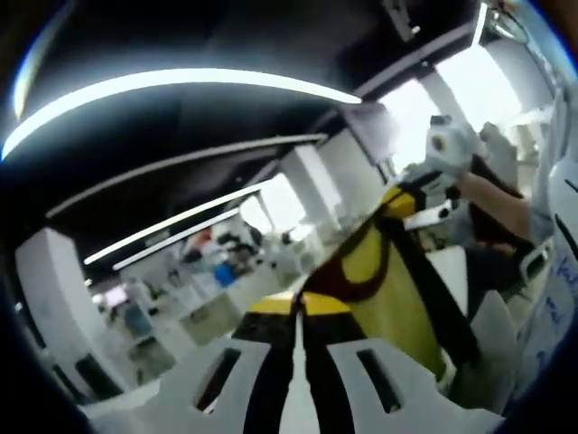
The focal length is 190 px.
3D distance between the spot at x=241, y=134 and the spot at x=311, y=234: 2.20 m
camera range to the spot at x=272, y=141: 3.54 m
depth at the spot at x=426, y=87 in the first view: 2.99 m
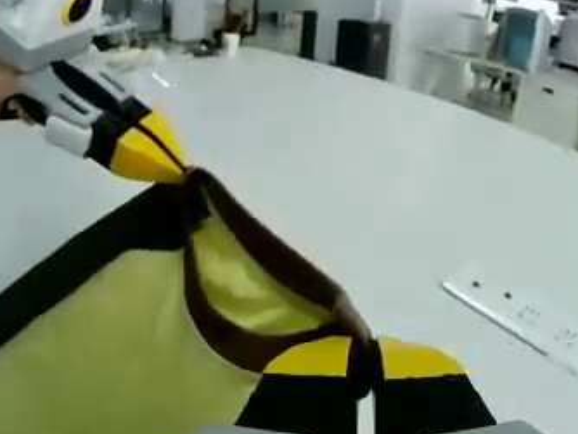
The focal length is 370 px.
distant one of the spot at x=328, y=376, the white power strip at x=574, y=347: the white power strip at x=574, y=347
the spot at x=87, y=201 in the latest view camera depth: 0.46 m
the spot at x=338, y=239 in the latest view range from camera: 0.39 m
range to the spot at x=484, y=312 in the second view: 0.29 m
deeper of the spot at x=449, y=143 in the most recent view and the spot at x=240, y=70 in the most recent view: the spot at x=240, y=70 in the most recent view
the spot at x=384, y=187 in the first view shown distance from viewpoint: 1.06 m
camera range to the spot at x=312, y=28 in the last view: 3.17 m
